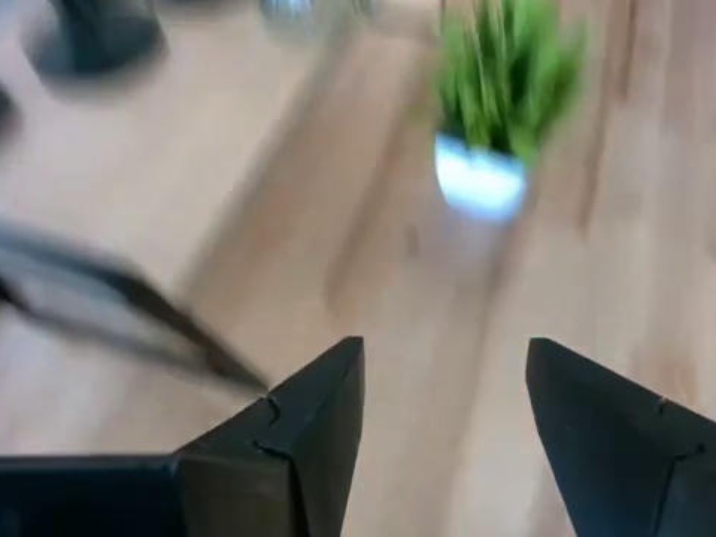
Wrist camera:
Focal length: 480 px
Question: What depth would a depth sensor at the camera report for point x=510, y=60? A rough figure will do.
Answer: 270 mm.

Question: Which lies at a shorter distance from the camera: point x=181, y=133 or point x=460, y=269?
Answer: Point x=181, y=133.

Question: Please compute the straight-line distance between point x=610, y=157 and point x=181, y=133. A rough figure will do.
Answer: 330 mm.

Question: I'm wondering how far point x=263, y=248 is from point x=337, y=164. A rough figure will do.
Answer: 96 mm.

